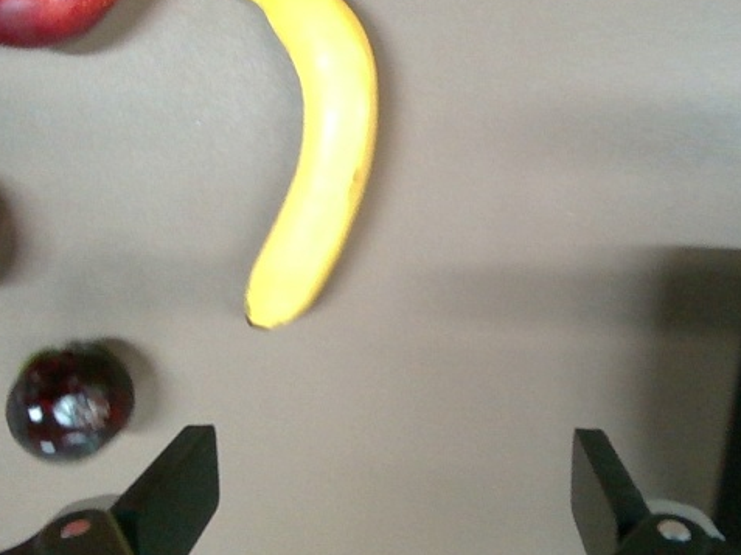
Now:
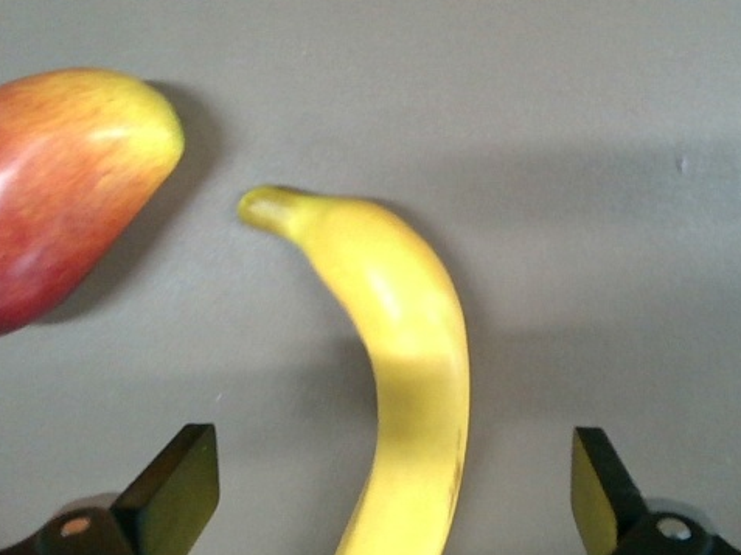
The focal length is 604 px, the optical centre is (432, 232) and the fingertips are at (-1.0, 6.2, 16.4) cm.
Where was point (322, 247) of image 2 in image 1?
[274, 7]
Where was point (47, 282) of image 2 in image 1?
[75, 3]
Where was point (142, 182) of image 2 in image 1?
out of view
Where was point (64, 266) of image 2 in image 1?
out of view
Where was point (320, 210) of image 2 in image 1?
out of view
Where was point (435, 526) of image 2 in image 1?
[339, 212]
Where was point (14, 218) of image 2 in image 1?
out of view
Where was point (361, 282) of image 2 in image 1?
[301, 36]
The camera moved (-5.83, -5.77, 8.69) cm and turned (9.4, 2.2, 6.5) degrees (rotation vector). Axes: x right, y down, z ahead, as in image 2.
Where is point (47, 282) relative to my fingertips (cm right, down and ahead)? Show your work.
Match in image 1: (75, 3)
Lens distortion: small
Corrected for the turn = (75, 3) rotated by (-9.4, -2.2, -6.5) degrees = (41, 148)
Disparity in y = 148 - 282 = -134 px
Pixels from centre = 148 - 232 = -84 px
Depth = (focal length * move down - pixels from centre * move ahead) / disparity = (604 * (-5.77) - (-84) * 8.69) / (-134) = (-3485.08 - (-729.96)) / (-134) = -2755.12 / (-134) = 20.6 cm
Right of the camera: about -13.3 cm
Down from the camera: about 1.7 cm
From the fingertips = (right, down, depth) - fingertips = (-13.3, 1.7, 20.6) - (-1.0, 6.2, 16.4) = (-12.3, -4.5, 4.2) cm
Between the fingers? no
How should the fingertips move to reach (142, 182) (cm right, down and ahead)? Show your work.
Match in image 1: out of view, so can't triangulate
Estimated depth: about 20.5 cm
Right of the camera = (x - centre x) * depth / focal length = (142 - 432) * 20.5 / 604 = -9.8 cm
Down from the camera = (y - centre y) * depth / focal length = (182 - 232) * 20.5 / 604 = -1.7 cm
From the fingertips = (right, down, depth) - fingertips = (-9.8, -1.7, 20.5) - (-1.0, 6.2, 16.4) = (-8.8, -7.9, 4.1) cm
Between the fingers? no
